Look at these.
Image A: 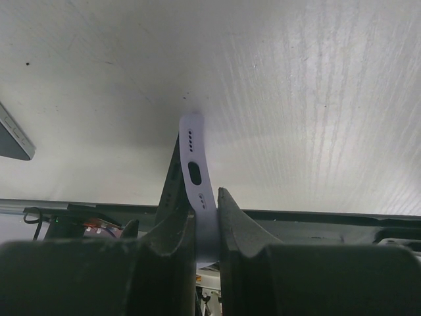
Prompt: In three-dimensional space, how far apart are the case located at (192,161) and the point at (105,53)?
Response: 64 mm

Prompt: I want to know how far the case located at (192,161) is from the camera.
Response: 112 mm

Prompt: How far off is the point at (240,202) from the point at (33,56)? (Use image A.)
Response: 219 mm

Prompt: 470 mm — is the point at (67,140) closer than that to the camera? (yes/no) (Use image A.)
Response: yes

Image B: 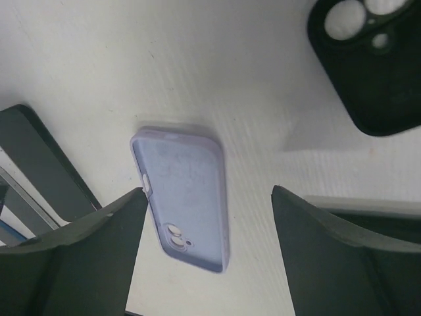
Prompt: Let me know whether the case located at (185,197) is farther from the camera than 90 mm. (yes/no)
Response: yes

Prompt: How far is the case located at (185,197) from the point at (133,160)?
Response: 58 mm

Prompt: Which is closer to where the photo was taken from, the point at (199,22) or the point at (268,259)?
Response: the point at (199,22)

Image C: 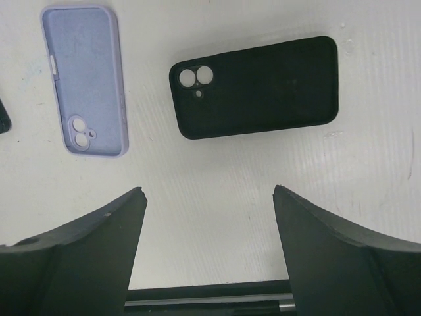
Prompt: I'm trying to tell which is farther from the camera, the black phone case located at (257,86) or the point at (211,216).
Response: the point at (211,216)

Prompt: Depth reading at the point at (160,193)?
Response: 300 mm

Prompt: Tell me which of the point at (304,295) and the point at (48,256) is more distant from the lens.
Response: the point at (304,295)

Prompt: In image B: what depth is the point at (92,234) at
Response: 83 mm

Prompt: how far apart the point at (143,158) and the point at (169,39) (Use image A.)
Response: 125 mm

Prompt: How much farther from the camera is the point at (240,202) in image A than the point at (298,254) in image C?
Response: 174 mm

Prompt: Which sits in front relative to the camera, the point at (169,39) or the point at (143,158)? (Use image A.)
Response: the point at (169,39)

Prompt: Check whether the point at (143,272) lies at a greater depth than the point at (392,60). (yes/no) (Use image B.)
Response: yes

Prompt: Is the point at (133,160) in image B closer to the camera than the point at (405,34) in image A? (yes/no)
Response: no

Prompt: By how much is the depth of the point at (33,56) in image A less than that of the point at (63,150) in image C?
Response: 182 mm

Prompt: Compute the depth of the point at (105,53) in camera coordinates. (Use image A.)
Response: 116 mm

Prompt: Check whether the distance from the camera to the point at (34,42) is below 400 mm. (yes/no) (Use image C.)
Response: yes

